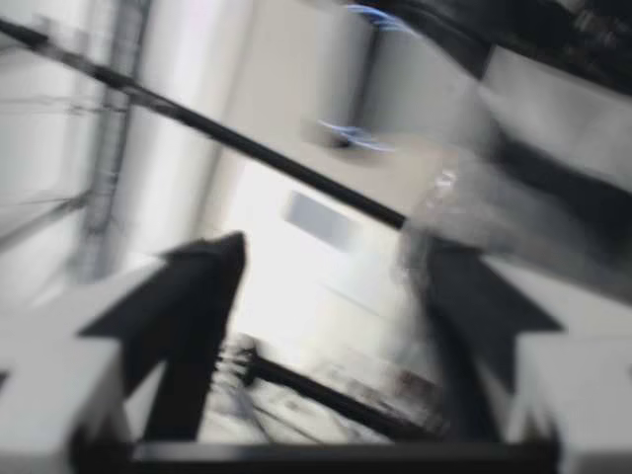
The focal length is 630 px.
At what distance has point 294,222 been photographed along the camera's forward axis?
2479 mm
